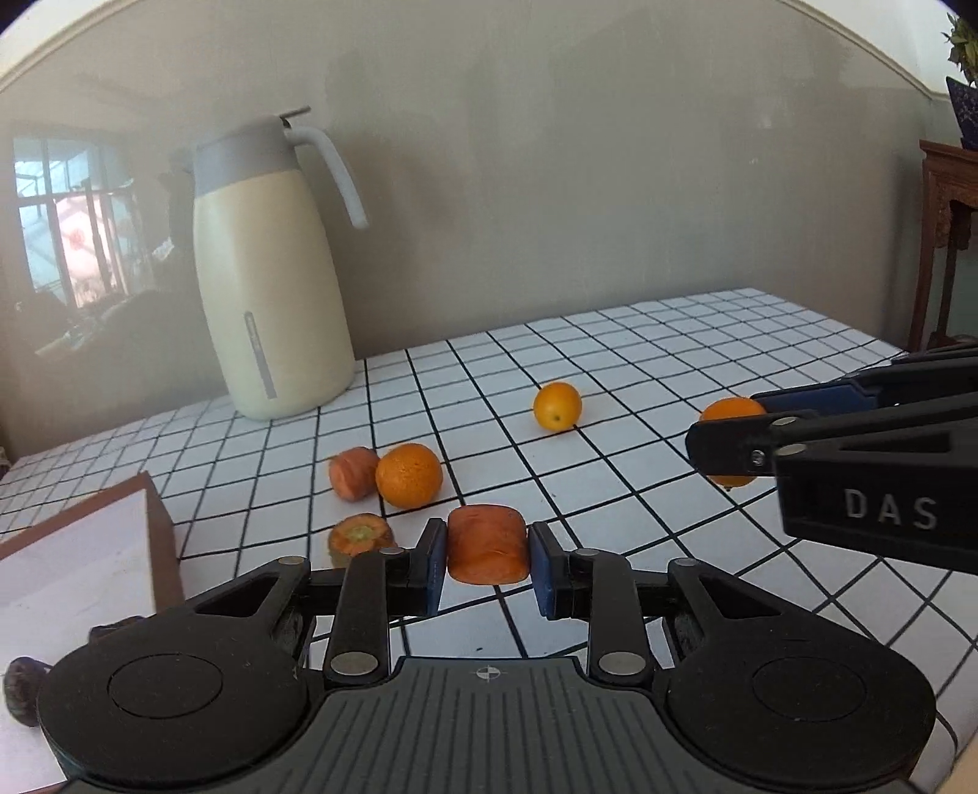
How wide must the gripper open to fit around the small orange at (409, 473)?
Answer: about 3.8 centimetres
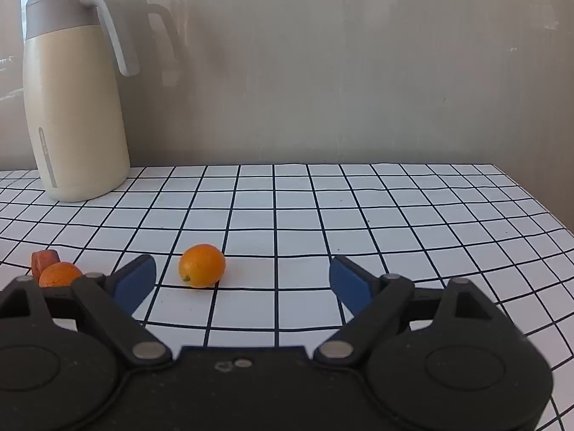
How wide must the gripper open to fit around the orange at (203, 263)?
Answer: about 3.5 centimetres
